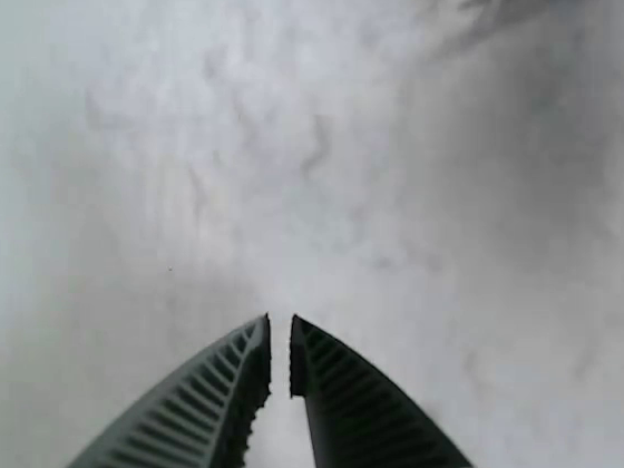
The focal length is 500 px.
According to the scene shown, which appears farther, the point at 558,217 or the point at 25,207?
the point at 25,207

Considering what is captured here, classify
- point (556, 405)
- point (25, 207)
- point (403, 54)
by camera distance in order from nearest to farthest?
point (556, 405)
point (403, 54)
point (25, 207)

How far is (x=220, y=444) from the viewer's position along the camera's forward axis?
87mm

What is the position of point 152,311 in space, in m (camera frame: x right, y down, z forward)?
(-0.058, 0.028, 0.182)

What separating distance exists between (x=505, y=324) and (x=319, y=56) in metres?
0.112

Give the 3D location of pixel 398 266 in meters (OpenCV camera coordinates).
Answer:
(0.029, 0.011, 0.168)

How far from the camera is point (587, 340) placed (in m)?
0.154

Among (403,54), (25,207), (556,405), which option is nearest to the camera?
(556,405)

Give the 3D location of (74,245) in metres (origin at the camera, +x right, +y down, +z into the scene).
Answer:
(-0.091, 0.004, 0.191)

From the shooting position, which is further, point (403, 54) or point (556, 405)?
point (403, 54)

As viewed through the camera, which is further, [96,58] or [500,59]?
[96,58]

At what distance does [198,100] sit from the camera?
0.189 meters

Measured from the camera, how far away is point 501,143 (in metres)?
0.167

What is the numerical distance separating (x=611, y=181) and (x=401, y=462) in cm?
12.1

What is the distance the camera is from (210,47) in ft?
0.627

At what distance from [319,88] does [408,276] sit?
7.4cm

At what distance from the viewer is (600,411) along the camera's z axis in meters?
0.151

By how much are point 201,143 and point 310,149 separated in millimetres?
42

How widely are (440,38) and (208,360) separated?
0.437ft

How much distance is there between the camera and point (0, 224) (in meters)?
0.198

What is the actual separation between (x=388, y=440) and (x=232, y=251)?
0.103 metres

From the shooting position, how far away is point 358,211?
0.173 meters

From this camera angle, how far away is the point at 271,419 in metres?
0.169
